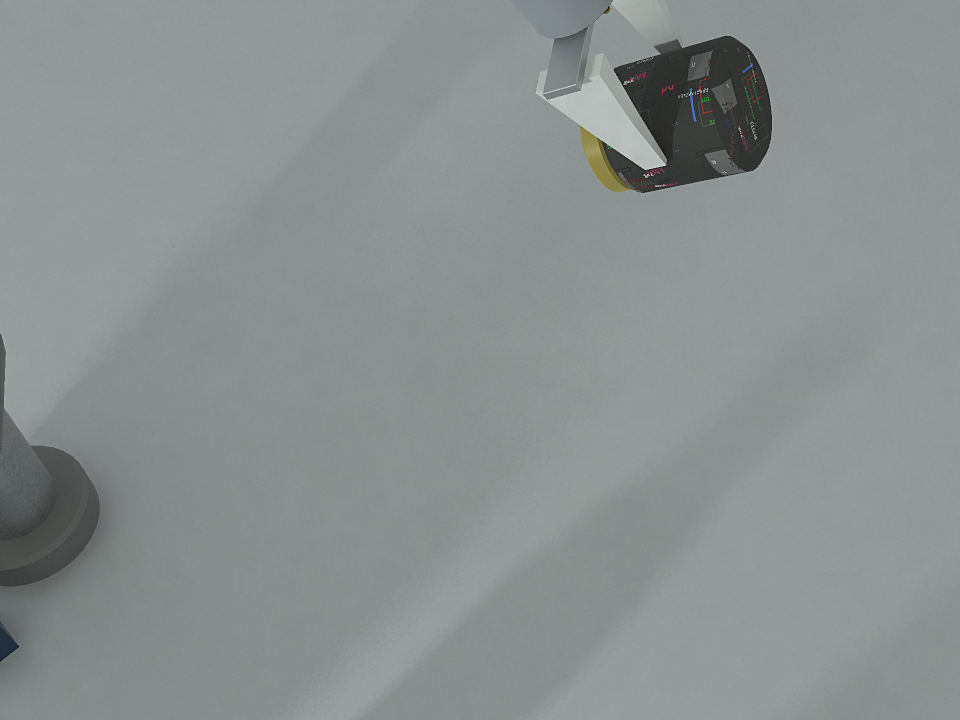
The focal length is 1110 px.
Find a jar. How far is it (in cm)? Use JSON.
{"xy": [691, 117], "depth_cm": 67.8}
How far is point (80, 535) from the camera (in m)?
0.884
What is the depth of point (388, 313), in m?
1.032
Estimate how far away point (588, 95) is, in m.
0.632
